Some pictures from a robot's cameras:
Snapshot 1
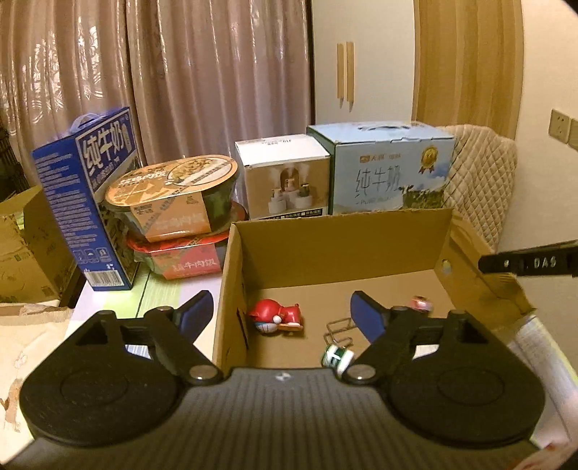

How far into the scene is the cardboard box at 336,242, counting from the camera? about 14.7 in
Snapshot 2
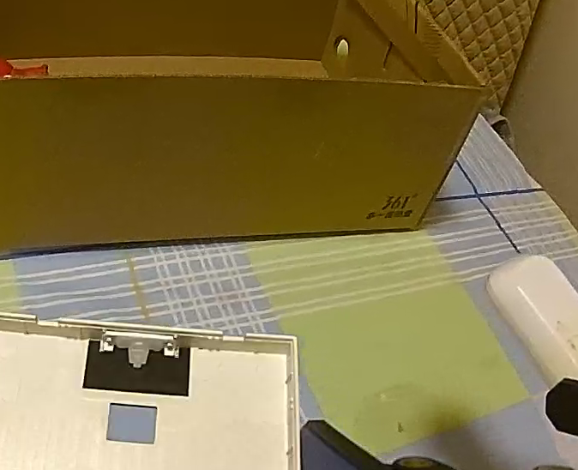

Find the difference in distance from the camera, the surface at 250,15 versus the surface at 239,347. about 14.1 in
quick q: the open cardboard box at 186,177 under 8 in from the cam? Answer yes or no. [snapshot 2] no
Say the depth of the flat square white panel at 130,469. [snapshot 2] about 5.7 in
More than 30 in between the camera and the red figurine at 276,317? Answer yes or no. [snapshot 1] no
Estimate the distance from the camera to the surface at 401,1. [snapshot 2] about 17.8 in
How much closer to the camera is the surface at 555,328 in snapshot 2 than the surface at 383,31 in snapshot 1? 13.0 in
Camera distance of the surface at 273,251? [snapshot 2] about 16.6 in
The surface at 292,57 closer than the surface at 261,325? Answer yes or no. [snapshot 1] no
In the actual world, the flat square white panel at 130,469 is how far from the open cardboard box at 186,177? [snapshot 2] about 9.1 in
